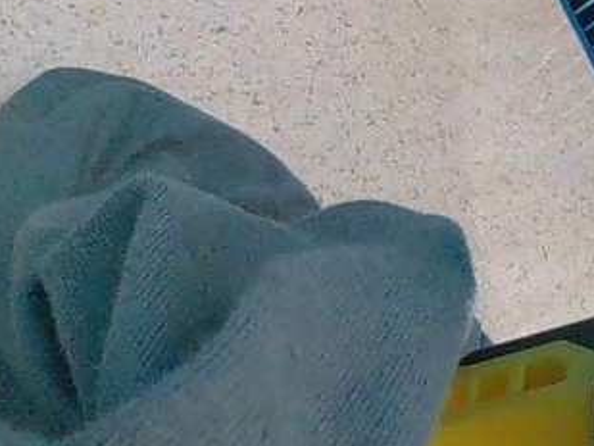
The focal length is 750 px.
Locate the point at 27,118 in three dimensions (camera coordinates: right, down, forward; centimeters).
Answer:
(-10.5, -4.0, 29.8)

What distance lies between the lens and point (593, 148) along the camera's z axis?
0.601 meters

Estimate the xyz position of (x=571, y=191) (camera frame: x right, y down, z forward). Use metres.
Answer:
(0.201, -0.022, 0.553)

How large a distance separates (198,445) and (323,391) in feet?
0.053

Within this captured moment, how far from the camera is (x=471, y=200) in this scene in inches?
18.62

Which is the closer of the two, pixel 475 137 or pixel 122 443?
pixel 122 443

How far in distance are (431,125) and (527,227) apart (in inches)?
3.73

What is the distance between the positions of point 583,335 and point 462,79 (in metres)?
0.392

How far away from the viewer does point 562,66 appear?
0.629m

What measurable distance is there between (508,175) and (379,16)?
5.32 inches

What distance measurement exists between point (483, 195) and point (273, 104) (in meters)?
0.160

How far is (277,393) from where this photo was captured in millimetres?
71

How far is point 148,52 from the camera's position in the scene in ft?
1.211

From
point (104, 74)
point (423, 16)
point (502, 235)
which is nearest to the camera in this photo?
point (104, 74)

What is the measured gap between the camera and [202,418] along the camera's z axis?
6.5cm

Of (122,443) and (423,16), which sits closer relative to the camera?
(122,443)

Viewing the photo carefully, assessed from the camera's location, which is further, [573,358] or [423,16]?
[423,16]

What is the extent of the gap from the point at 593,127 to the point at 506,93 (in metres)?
0.107

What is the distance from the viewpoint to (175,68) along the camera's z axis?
375mm

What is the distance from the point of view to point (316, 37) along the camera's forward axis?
45.1 cm

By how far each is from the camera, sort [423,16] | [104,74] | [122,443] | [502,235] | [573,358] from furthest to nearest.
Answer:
[423,16] > [502,235] > [104,74] > [573,358] > [122,443]

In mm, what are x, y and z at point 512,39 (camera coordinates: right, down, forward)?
(166, -140, 595)

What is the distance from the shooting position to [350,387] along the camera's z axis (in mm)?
77
